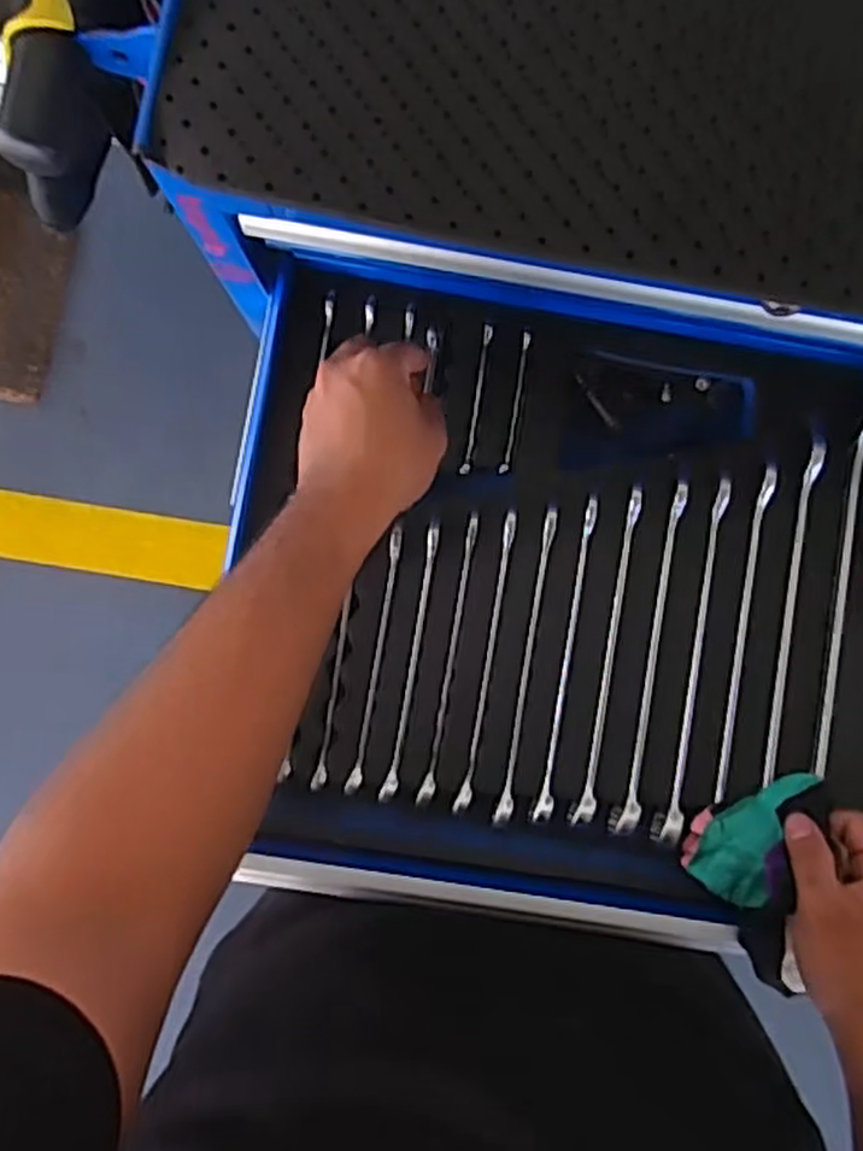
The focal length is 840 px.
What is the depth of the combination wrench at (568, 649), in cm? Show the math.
Edges: (597, 496), (542, 821)
Actual size across the view: about 21.7 cm
Size in pixels = sqrt((597 - 542)^2 + (821 - 496)^2) = 330 px
Depth = focal length * actual size / size in pixels = 840 * 21.7 / 330 = 55.2 cm
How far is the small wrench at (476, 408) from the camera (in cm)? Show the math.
Edges: (490, 322), (465, 475)
Actual size across the view: about 10.5 cm
Size in pixels = sqrt((490 - 465)^2 + (475 - 322)^2) = 155 px
Depth = focal length * actual size / size in pixels = 840 * 10.5 / 155 = 56.9 cm
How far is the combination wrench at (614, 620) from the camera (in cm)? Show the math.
Edges: (642, 488), (583, 823)
Actual size across the view: about 22.3 cm
Size in pixels = sqrt((642 - 583)^2 + (823 - 488)^2) = 340 px
Depth = focal length * actual size / size in pixels = 840 * 22.3 / 340 = 55.1 cm
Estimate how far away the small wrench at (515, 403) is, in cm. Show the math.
Edges: (529, 330), (504, 474)
Actual size across the view: about 9.9 cm
Size in pixels = sqrt((529 - 504)^2 + (474 - 330)^2) = 146 px
Depth = focal length * actual size / size in pixels = 840 * 9.9 / 146 = 57.0 cm
